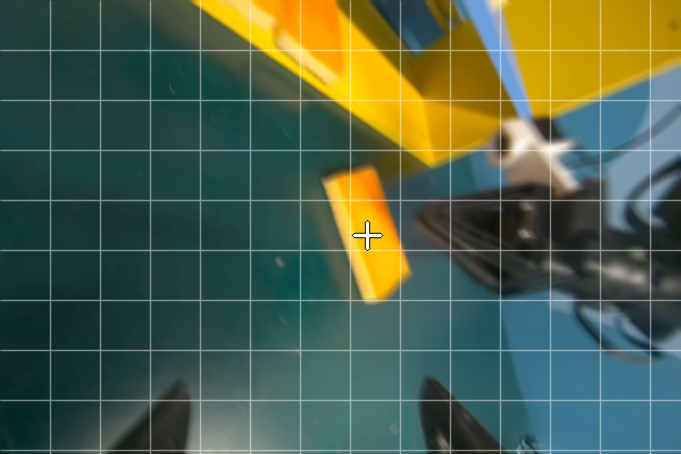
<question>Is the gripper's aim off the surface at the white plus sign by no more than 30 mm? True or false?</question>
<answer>false</answer>
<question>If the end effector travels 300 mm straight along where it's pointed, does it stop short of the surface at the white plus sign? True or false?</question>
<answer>false</answer>
